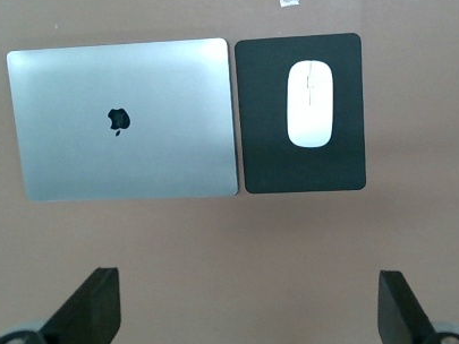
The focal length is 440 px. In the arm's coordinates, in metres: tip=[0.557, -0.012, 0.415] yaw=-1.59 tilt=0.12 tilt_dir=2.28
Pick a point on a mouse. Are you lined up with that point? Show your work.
Mouse: pixel (308, 102)
Spot straight below the gripper: (298, 108)
Error right in the image ≈ 0.013 m
Error up in the image ≈ 0.007 m
Image right, in the arm's axes = (cos(yaw), sin(yaw)) = (cos(-1.59), sin(-1.59)) = (-0.019, -1.000)
Image up, in the arm's axes = (-sin(yaw), cos(yaw)) = (1.000, -0.019)
Move = error right × image right + error up × image up = 0.013 × (-0.019, -1.000) + 0.007 × (1.000, -0.019) = (0.007, -0.013) m
Target = tip + move = (0.557, -0.012) + (0.007, -0.013) = (0.564, -0.025) m
Distance to move = √(0.007² + (-0.013)²) = 0.015 m
Lined up (within 0.02 m)? 0.015 < 0.02, so yes
